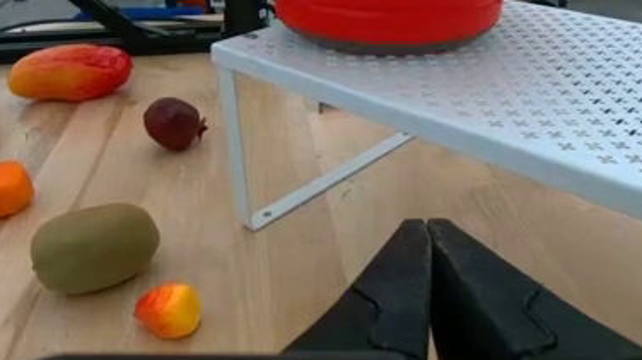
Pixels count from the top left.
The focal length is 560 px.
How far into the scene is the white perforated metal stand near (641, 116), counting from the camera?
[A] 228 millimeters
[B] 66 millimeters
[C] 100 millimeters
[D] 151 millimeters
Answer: [A] 228 millimeters
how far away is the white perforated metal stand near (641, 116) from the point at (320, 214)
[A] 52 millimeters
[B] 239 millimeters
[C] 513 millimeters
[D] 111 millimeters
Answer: [B] 239 millimeters
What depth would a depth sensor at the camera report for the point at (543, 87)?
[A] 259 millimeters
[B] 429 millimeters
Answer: [A] 259 millimeters
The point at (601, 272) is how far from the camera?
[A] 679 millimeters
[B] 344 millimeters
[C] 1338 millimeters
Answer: [B] 344 millimeters
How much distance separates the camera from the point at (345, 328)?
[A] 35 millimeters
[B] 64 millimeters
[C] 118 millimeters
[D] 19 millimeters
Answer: [B] 64 millimeters
